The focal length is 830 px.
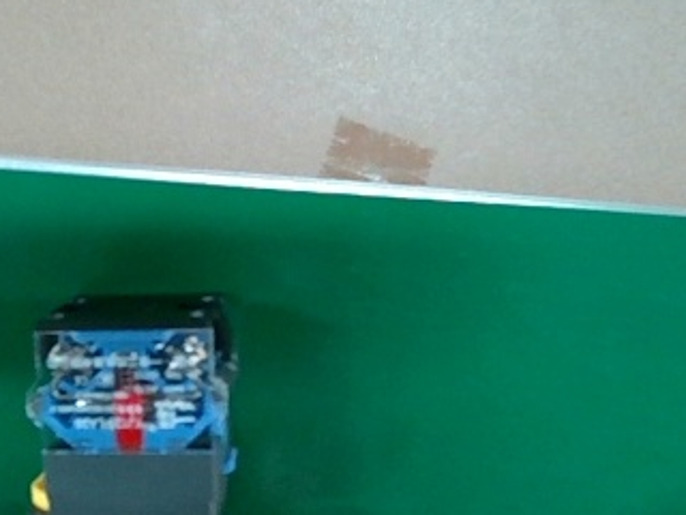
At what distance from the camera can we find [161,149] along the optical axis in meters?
0.236

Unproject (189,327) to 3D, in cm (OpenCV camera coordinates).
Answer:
(-2.7, 1.2, 14.1)

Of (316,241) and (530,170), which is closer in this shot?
(316,241)

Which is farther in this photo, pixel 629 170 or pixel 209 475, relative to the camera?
pixel 629 170

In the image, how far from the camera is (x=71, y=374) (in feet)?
0.459

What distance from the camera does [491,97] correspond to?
0.241 meters

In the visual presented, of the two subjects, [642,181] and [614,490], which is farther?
[642,181]

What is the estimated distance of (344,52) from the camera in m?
0.236

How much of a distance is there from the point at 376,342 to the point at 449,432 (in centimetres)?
2.5

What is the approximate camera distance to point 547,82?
9.51 inches

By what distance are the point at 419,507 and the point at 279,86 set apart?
12.2 cm

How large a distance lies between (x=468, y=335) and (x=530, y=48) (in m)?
0.102

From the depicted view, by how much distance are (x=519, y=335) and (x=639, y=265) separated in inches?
1.10

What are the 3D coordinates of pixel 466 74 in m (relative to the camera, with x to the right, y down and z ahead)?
(0.034, -0.051, 0.240)

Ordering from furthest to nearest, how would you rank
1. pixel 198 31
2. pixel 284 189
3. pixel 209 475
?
1. pixel 198 31
2. pixel 284 189
3. pixel 209 475

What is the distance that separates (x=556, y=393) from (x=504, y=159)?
0.283 ft

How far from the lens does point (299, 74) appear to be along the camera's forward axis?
9.29 inches

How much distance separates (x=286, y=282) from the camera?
0.171 metres

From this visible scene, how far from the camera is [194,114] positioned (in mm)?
235

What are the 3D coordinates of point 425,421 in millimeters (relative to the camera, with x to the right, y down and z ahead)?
(17, 35, 177)

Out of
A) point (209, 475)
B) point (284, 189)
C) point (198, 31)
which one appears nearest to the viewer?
point (209, 475)

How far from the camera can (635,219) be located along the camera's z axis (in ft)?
0.573

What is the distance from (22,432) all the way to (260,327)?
0.056 metres
